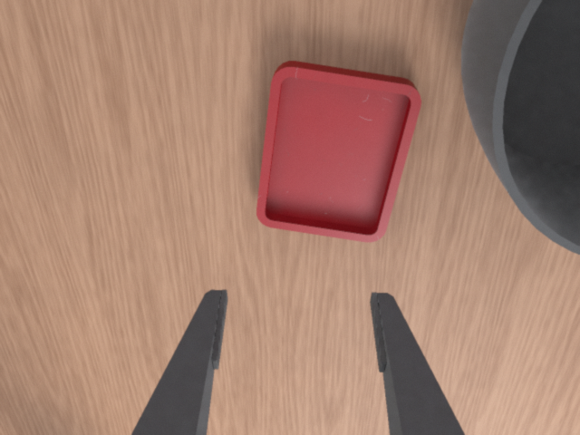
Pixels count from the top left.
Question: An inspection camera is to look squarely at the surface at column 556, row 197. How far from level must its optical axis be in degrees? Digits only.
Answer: 5

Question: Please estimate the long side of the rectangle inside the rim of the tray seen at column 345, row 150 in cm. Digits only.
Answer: 8.1

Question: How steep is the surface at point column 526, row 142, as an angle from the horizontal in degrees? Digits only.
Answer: 0

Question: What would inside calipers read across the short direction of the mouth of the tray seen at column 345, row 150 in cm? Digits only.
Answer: 6.3

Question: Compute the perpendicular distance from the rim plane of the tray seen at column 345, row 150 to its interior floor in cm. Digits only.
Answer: 0.8

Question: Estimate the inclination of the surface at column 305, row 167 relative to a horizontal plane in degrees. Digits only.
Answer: 0

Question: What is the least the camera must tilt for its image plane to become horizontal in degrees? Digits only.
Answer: 31

